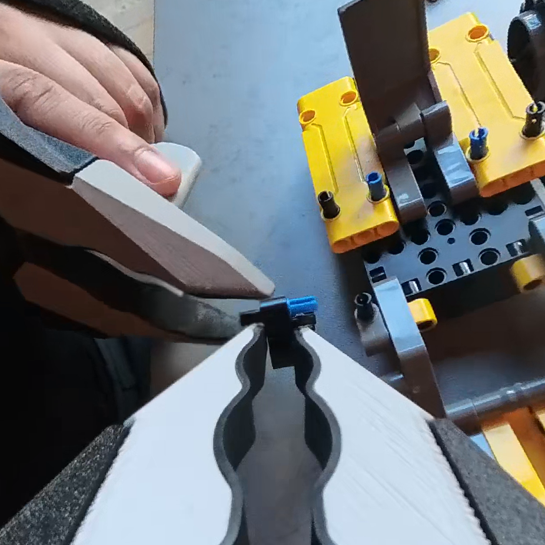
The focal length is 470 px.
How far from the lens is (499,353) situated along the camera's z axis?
15.9cm

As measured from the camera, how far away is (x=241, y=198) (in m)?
0.233

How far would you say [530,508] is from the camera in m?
0.070

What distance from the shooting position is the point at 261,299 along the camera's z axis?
0.497 ft

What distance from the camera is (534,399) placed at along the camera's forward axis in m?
0.130

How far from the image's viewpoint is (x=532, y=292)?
0.550 feet

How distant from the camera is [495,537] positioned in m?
0.065

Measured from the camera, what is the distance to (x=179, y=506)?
0.071 metres

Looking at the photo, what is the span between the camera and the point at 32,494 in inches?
8.41

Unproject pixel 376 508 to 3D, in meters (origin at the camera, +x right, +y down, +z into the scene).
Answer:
(0.017, 0.038, 0.070)
